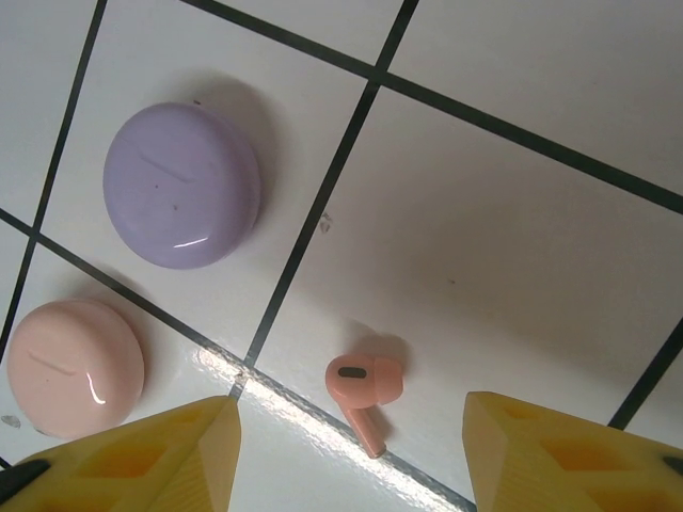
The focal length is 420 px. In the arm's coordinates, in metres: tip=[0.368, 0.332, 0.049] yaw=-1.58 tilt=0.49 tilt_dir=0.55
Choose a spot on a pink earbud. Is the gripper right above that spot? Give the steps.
Pink earbud: pixel (361, 383)
Where the gripper would land: (373, 381)
Gap right in the picture: about -0.003 m
Gap up in the picture: about 0.000 m
Picture right, in the arm's axes = (cos(yaw), sin(yaw)) = (cos(-1.58), sin(-1.58)) = (-0.009, -1.000)
Picture up, in the arm's axes = (-sin(yaw), cos(yaw)) = (1.000, -0.009)
Move = gap right * picture right + gap up * picture up = -0.003 * (-0.009, -1.000) + 0.000 * (1.000, -0.009) = (0.000, 0.003) m
Goal = tip + move = (0.368, 0.332) + (0.000, 0.003) = (0.368, 0.335) m
Length of the move = sqrt(0.000^2 + 0.003^2) = 0.003 m
Lined up (within 0.02 m)? 0.003 < 0.02, so yes
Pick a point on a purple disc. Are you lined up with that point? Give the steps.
Purple disc: pixel (181, 170)
Where the gripper would land: (373, 381)
Gap right in the picture: about -0.050 m
Gap up in the picture: about 0.060 m
Picture right, in the arm's axes = (cos(yaw), sin(yaw)) = (cos(-1.58), sin(-1.58)) = (-0.009, -1.000)
Picture up, in the arm's axes = (-sin(yaw), cos(yaw)) = (1.000, -0.009)
Move = gap right * picture right + gap up * picture up = -0.050 * (-0.009, -1.000) + 0.060 * (1.000, -0.009) = (0.060, 0.049) m
Goal = tip + move = (0.368, 0.332) + (0.060, 0.049) = (0.428, 0.381) m
Length of the move = sqrt(0.060^2 + 0.049^2) = 0.077 m
Lined up (within 0.02 m)? 0.077 >= 0.02, so no
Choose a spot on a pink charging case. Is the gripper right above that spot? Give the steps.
Pink charging case: pixel (75, 360)
Where the gripper would land: (373, 381)
Gap right in the picture: about -0.096 m
Gap up in the picture: about 0.002 m
Picture right, in the arm's axes = (cos(yaw), sin(yaw)) = (cos(-1.58), sin(-1.58)) = (-0.009, -1.000)
Picture up, in the arm's axes = (-sin(yaw), cos(yaw)) = (1.000, -0.009)
Move = gap right * picture right + gap up * picture up = -0.096 * (-0.009, -1.000) + 0.002 * (1.000, -0.009) = (0.003, 0.096) m
Goal = tip + move = (0.368, 0.332) + (0.003, 0.096) = (0.371, 0.428) m
Length of the move = sqrt(0.003^2 + 0.096^2) = 0.096 m
Lined up (within 0.02 m)? 0.096 >= 0.02, so no
